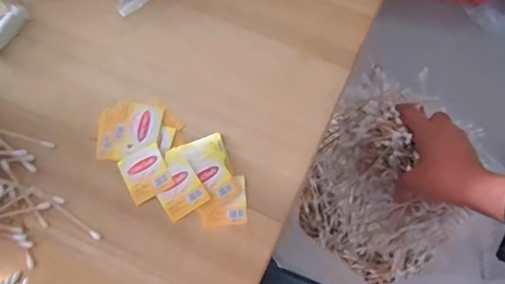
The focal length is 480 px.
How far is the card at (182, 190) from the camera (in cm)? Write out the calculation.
Opposite edges: (167, 164), (197, 209)
Physical size ≈ 4.7 cm
Size in pixels = √((197 - 167)² + (209 - 164)²) = 54 px
Distance from the camera = focal length × physical size / size in pixels = 480 × 4.7 / 54 = 41.8 cm
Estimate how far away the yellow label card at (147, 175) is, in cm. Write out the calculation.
Opposite edges: (134, 151), (155, 197)
Physical size ≈ 4.4 cm
Size in pixels = √((155 - 134)² + (197 - 151)²) = 51 px
Distance from the camera = focal length × physical size / size in pixels = 480 × 4.4 / 51 = 41.4 cm
